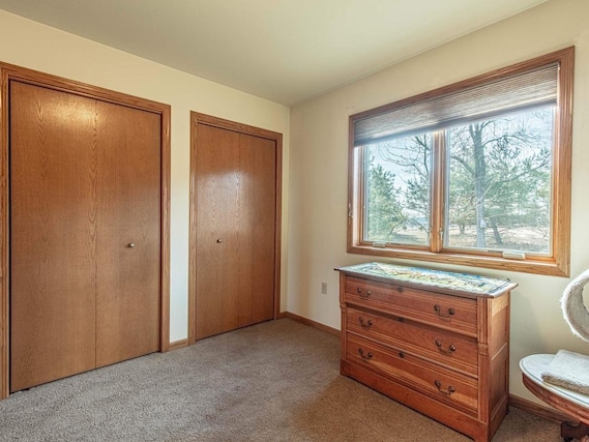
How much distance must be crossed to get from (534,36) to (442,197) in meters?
1.11

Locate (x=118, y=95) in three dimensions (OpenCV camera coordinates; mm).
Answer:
(-1388, -990, 2484)

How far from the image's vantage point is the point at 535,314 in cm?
184

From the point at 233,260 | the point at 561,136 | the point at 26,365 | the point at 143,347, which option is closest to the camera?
the point at 561,136

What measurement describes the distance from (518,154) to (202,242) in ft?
8.69

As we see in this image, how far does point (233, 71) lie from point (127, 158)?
3.89ft

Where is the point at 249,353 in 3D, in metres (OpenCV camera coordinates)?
(-0.39, 1.16, 2.72)

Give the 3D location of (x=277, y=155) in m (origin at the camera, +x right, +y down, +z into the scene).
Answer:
(-0.19, -0.75, 3.56)

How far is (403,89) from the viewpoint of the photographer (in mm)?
2526

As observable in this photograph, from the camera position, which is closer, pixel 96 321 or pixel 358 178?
pixel 96 321

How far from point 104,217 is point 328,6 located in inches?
86.7

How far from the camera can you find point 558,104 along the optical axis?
1.75 m

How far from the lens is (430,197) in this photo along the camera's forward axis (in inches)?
96.0

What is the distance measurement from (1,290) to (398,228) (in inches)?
114

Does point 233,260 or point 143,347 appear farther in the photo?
point 233,260

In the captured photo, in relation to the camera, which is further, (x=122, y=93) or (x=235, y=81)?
(x=235, y=81)

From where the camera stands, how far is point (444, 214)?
2355mm

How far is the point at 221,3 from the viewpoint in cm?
189

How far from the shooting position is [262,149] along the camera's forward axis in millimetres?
3446

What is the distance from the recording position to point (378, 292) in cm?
211

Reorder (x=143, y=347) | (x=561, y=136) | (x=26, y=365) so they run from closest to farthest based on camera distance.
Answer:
1. (x=561, y=136)
2. (x=26, y=365)
3. (x=143, y=347)

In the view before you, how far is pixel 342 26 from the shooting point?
6.82ft

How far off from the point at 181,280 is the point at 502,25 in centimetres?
312
